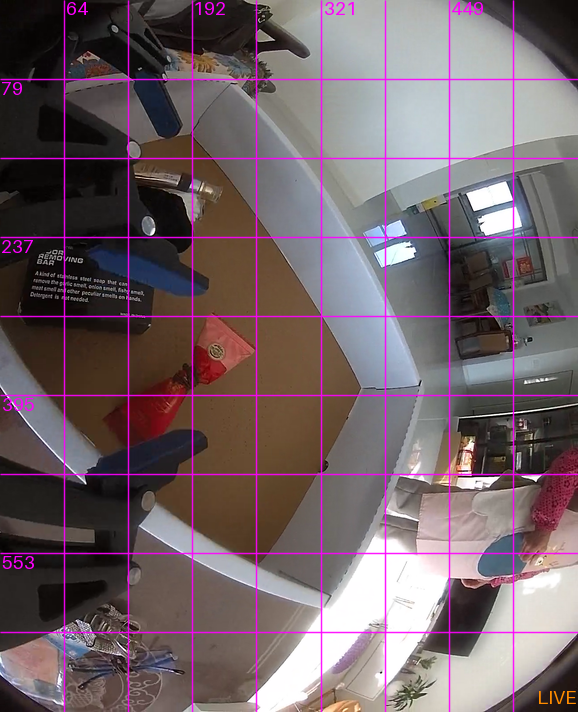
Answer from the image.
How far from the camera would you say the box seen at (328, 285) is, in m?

0.30 m.

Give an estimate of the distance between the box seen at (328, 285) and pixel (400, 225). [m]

3.08 m.

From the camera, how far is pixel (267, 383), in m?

0.27 m.

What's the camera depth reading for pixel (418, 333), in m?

2.27 m.

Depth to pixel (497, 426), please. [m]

2.48 m.

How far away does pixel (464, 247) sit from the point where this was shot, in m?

3.46 m.

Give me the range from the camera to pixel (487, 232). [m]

3.09 m.

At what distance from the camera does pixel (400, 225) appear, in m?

2.61 m.

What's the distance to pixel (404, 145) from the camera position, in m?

1.41 m.

